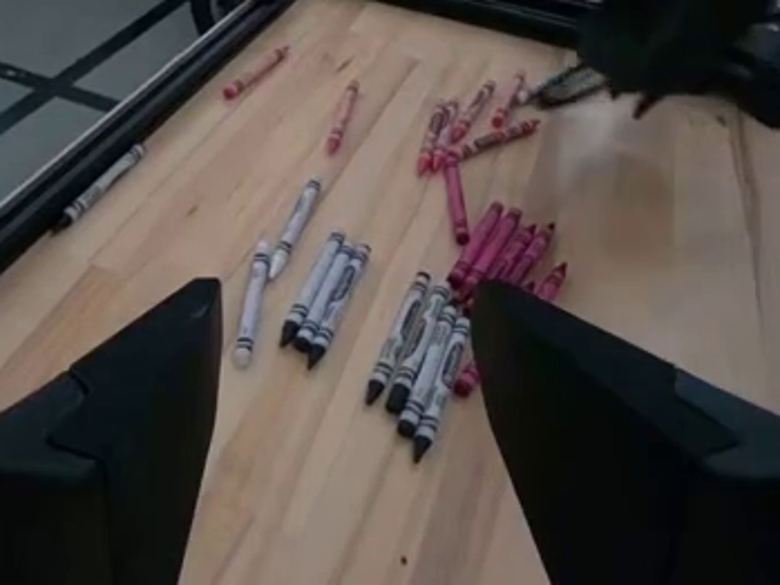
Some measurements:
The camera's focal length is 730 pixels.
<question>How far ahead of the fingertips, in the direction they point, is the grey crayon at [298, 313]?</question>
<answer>23.1 cm</answer>
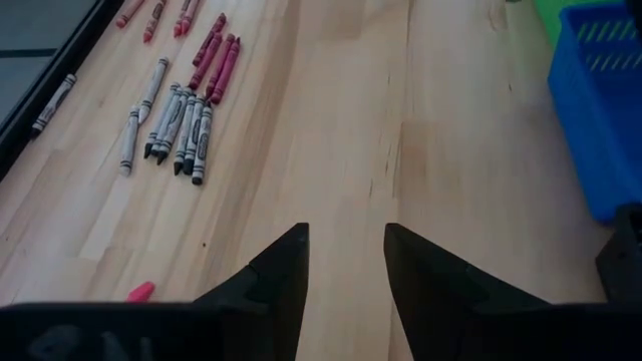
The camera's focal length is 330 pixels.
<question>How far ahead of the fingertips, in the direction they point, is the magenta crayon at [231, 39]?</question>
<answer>29.5 cm</answer>
